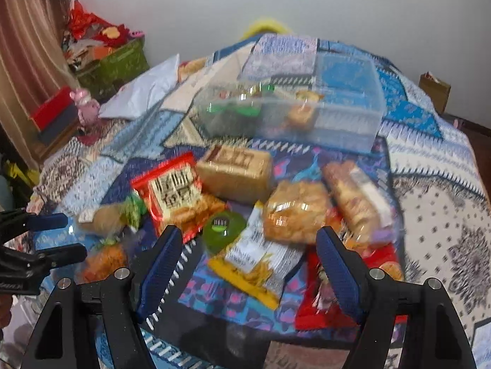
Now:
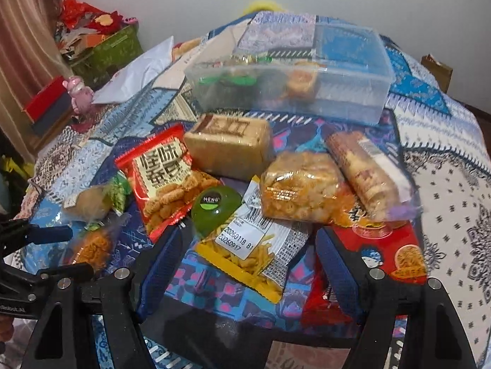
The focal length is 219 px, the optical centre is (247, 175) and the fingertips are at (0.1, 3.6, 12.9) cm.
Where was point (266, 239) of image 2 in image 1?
[266, 256]
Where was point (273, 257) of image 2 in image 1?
[273, 271]
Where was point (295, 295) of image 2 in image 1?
[290, 303]
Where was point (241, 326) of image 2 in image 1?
[243, 329]
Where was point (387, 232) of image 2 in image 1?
[370, 252]
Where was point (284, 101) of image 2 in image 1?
[285, 130]
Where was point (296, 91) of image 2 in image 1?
[296, 121]
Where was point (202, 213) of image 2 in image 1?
[213, 234]
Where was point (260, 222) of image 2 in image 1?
[262, 242]
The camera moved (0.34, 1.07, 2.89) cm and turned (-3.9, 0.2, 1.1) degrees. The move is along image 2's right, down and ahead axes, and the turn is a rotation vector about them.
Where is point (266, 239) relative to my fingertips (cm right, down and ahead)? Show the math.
In image 1: (266, 256)
Lens distortion: small
Corrected for the turn = (266, 256) rotated by (3.9, -0.2, -1.1) degrees = (266, 239)
Shift in x = 266 - 266 = 0 px, too small to triangulate
Estimated depth ≈ 13.3 cm
Right of the camera = (x - centre x) × depth / focal length = (266 - 247) × 13.3 / 219 = 1.2 cm
Down from the camera = (y - centre y) × depth / focal length = (239 - 175) × 13.3 / 219 = 3.9 cm
Offset = (right, down, depth) - fingertips = (1.2, 3.9, 13.3) - (0.1, 3.6, 12.9) = (1.1, 0.3, 0.4) cm
Would closing now pinch that exact spot? yes
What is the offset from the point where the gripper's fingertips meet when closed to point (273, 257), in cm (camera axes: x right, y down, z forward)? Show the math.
In image 1: (273, 271)
Lens distortion: small
Corrected for the turn = (273, 271) rotated by (3.9, -0.2, -1.1) degrees = (273, 253)
Shift in y = 253 - 257 = -4 px, too small to triangulate
Estimated depth ≈ 13.0 cm
Right of the camera ≈ 1.6 cm
Down from the camera ≈ 5.1 cm
Offset = (right, down, depth) - fingertips = (1.6, 5.1, 13.0) - (0.1, 3.6, 12.9) = (1.5, 1.5, 0.1) cm
Would closing now pinch that exact spot? maybe
